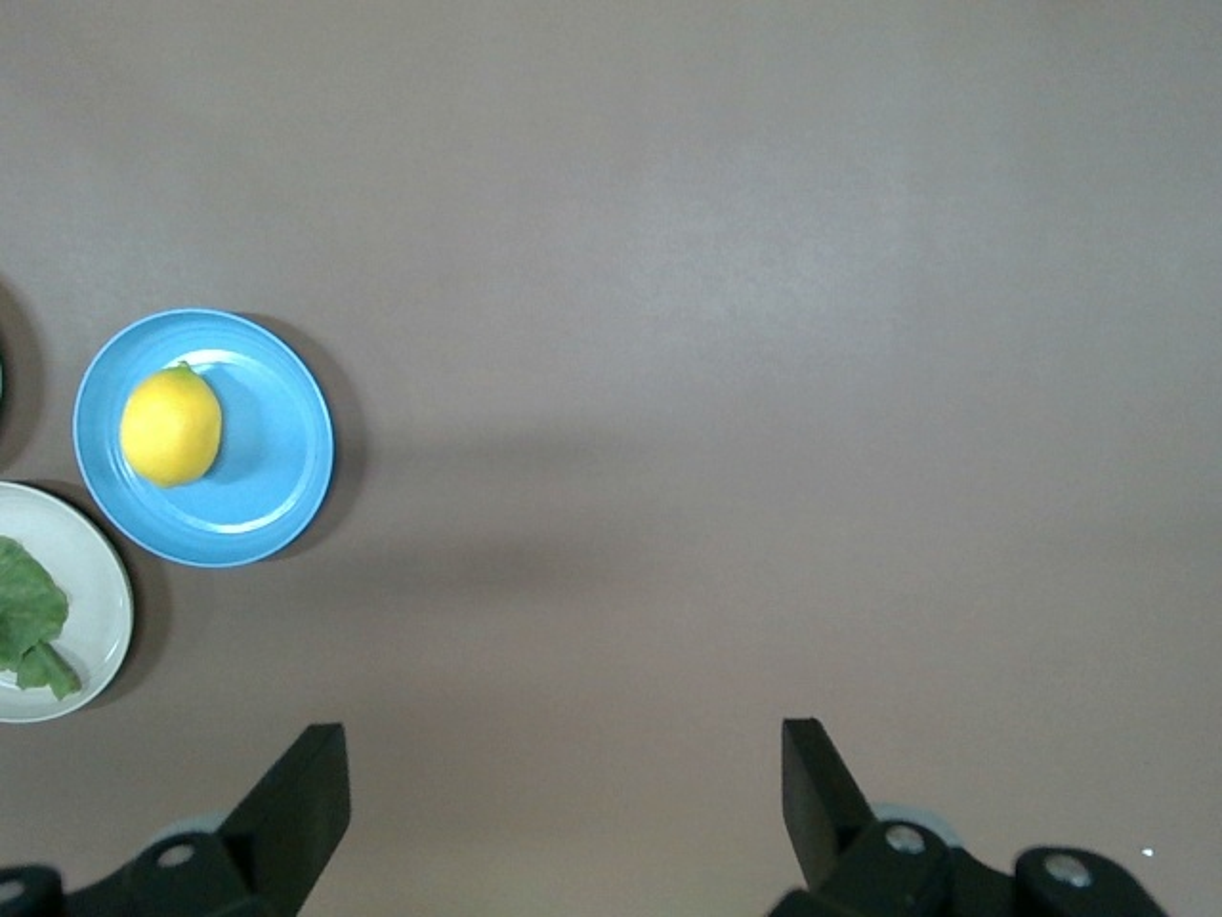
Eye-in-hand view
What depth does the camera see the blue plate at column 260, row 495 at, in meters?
0.577

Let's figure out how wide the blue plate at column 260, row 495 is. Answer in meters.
0.197

